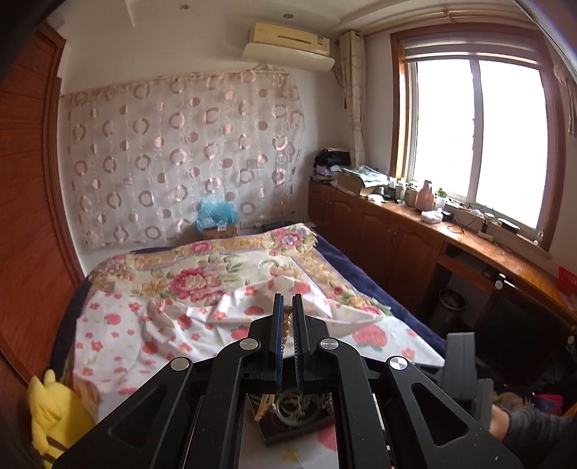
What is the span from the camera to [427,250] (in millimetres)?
1204

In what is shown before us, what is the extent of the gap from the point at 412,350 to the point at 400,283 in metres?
1.187

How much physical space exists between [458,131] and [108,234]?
3.111m

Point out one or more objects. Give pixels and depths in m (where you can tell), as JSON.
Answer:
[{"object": "pearl necklace", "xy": [286, 325]}, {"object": "black jewelry box", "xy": [295, 415], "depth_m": 0.264}, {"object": "air conditioner", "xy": [289, 36]}, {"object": "yellow plush", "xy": [54, 408]}]

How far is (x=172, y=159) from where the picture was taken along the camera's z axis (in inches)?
62.90

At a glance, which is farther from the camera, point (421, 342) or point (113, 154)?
point (113, 154)

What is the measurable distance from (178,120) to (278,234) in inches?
50.92

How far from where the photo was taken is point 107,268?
3.134 ft

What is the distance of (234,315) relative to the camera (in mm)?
826

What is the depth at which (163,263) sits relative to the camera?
1.138 metres

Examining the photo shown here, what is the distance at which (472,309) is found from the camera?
1.195m

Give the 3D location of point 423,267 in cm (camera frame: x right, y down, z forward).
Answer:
(87.7, 14.2, 124.5)

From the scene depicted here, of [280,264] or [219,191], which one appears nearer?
[280,264]

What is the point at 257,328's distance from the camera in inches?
3.67

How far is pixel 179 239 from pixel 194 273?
3.222 ft

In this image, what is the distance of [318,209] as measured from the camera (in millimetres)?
2223

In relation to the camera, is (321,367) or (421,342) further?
(421,342)

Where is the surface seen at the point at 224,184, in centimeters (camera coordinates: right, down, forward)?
(-58.5, -56.5, 193.5)
